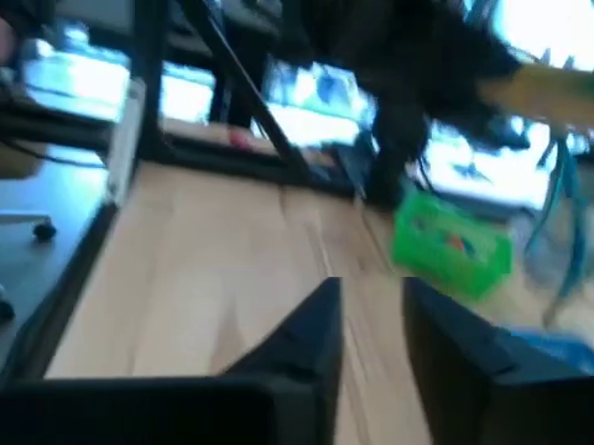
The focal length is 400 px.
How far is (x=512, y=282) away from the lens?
550 millimetres

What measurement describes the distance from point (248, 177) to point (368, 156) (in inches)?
9.69

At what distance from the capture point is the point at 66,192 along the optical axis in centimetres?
170.2

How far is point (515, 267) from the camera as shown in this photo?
1.933ft

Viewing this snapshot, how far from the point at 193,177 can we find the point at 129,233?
15.5 cm

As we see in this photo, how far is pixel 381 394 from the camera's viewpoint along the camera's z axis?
1.101 feet

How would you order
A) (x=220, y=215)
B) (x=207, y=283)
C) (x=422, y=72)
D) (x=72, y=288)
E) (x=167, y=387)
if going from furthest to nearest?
(x=220, y=215) > (x=207, y=283) > (x=72, y=288) > (x=422, y=72) > (x=167, y=387)

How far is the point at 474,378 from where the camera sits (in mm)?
59

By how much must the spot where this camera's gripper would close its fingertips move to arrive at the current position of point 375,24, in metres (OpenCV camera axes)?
(0.012, -0.106, 0.066)

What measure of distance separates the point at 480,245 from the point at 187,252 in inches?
15.31

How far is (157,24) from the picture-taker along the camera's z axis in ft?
1.556

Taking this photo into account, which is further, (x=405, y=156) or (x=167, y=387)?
(x=405, y=156)

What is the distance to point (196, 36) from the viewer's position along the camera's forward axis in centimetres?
47.9

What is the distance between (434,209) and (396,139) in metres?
0.118

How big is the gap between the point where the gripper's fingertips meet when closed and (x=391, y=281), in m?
0.386

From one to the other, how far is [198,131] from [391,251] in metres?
0.382

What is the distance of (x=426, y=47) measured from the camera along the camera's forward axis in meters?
0.163

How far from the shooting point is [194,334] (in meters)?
0.344

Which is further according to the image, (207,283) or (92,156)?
(92,156)

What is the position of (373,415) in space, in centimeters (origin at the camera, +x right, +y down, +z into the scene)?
(6.1, 15.6, 31.7)

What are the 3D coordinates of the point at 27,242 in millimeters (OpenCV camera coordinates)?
(-895, 68, 1438)

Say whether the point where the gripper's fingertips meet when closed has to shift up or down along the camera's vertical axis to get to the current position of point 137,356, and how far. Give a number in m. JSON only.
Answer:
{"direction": "down", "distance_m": 0.083}

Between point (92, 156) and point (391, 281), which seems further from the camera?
point (92, 156)

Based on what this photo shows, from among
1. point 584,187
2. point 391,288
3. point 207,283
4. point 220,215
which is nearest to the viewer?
point 207,283

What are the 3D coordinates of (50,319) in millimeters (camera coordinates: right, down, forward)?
(-186, 74, 325)

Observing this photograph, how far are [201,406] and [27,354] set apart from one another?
1.060 ft

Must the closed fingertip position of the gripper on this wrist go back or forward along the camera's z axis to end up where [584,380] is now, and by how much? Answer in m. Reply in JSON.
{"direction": "back", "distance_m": 0.071}
